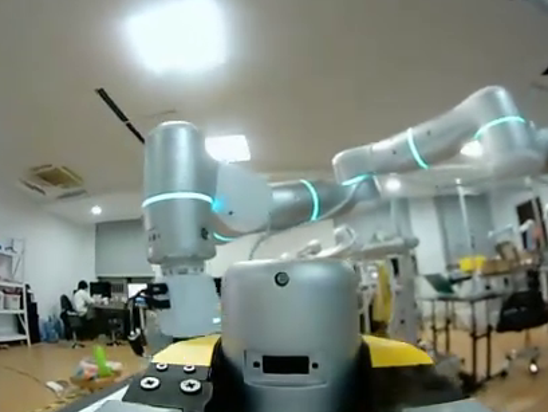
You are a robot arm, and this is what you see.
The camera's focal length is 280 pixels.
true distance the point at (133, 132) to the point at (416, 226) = 4.45m
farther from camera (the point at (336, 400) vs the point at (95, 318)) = the point at (95, 318)
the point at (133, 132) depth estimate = 2.77m
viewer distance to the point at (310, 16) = 1.65m
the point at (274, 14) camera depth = 1.62m
